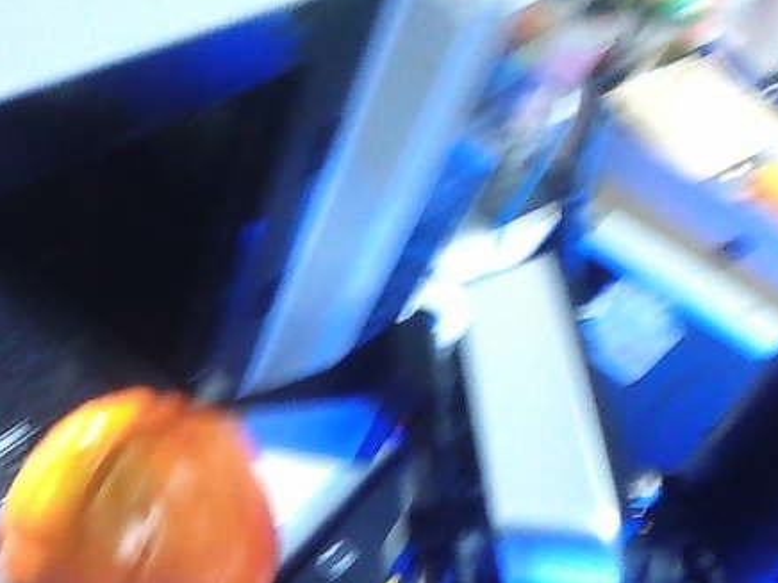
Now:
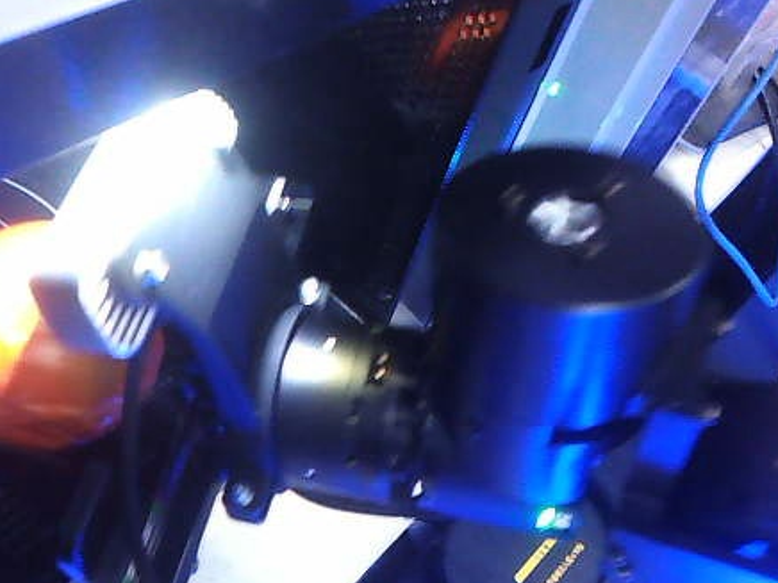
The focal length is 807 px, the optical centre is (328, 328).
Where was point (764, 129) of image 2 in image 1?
[552, 206]
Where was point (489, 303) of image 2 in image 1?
moved
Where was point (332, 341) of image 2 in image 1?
moved
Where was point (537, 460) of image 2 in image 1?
moved
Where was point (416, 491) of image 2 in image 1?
moved
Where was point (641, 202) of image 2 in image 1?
moved
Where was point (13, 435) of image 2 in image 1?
moved
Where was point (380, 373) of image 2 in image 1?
moved
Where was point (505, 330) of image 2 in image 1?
moved
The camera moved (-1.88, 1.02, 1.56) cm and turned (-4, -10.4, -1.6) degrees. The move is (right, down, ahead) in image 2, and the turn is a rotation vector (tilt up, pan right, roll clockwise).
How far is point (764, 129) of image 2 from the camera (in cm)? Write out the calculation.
In image 1: (552, 206)
Lens distortion: small
With the camera's turn undone = (552, 206) rotated by (4, 10.4, 1.6) degrees = (729, 146)
Disparity in x = 729 - 764 = -35 px
Pixels from centre = 729 - 328 = 401 px
Depth = (focal length × move right - pixels from centre × move ahead) / disparity = (807 × (-1.88) - 401 × 1.56) / (-35) = (-1517.16 - 625.56) / (-35) = -2142.72 / (-35) = 61.2 cm
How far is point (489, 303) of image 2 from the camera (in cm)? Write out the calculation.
In image 1: it moved, so can't triangulate
Depth by eye ≈ 18.6 cm
